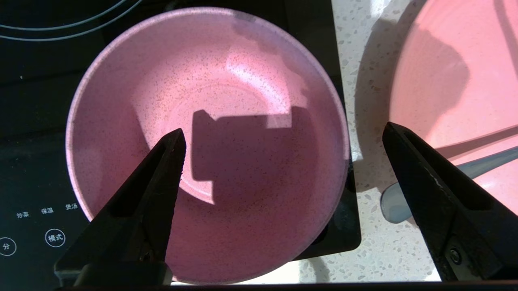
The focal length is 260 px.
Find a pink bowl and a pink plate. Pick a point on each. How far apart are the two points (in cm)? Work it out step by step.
Pink bowl: at (226, 81), depth ≈ 15.4 cm
Pink plate: at (457, 72), depth ≈ 16.1 cm
Gap in the image plane ≈ 14.3 cm
Depth gap = 16.1 - 15.4 = 0.7 cm
Distance = sqrt(gap in the image plane^2 + depth gap^2) = sqrt(14.3^2 + 0.7^2) = 14.3 cm
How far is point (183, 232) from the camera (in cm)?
14.7
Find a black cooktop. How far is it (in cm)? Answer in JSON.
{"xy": [37, 121], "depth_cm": 16.1}
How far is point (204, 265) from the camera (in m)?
0.130
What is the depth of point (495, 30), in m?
0.158
